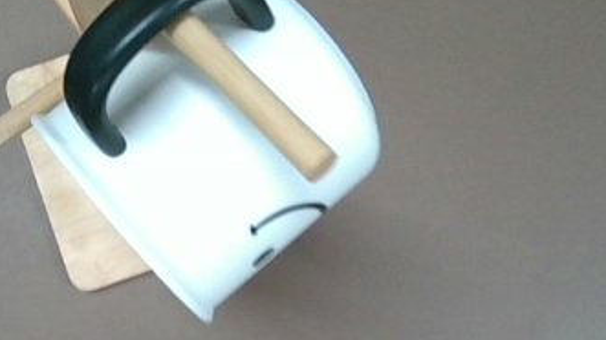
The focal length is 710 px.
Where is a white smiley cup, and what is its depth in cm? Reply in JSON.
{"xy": [196, 189], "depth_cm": 21.4}
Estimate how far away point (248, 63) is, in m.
0.208
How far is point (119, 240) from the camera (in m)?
0.493
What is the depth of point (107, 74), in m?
0.184
